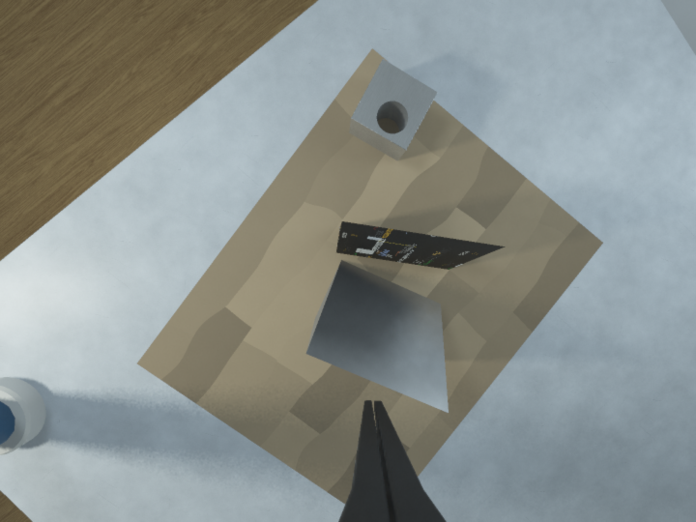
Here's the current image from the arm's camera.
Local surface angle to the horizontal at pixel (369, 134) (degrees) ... 89°
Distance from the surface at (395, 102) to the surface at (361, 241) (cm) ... 15.9 cm
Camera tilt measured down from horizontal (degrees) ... 85°
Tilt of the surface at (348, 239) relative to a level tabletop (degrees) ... 74°
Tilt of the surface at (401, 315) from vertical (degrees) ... 36°
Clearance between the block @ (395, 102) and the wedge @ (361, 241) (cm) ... 9.3 cm
